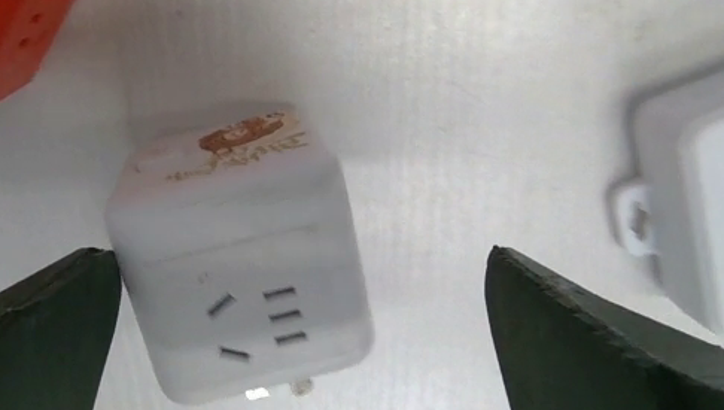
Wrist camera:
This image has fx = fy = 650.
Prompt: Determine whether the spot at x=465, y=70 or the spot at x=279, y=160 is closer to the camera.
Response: The spot at x=279, y=160.

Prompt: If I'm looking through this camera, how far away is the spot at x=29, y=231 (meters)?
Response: Roughly 0.20 m.

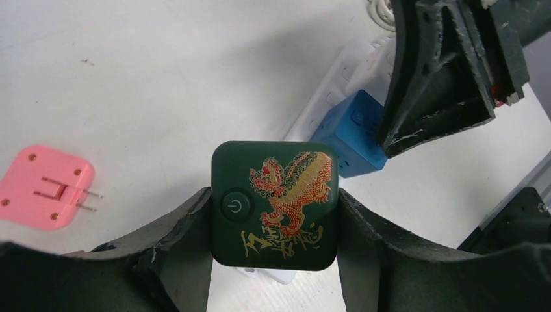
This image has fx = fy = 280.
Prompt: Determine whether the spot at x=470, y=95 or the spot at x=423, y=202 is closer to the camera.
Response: The spot at x=470, y=95.

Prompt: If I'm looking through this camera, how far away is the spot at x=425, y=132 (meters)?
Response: Roughly 0.22 m.

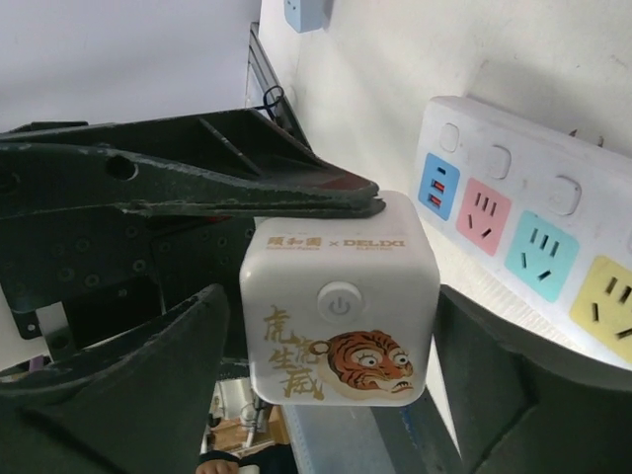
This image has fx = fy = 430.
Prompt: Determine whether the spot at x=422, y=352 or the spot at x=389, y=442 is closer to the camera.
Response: The spot at x=422, y=352.

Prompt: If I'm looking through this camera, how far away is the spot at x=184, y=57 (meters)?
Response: Roughly 0.74 m.

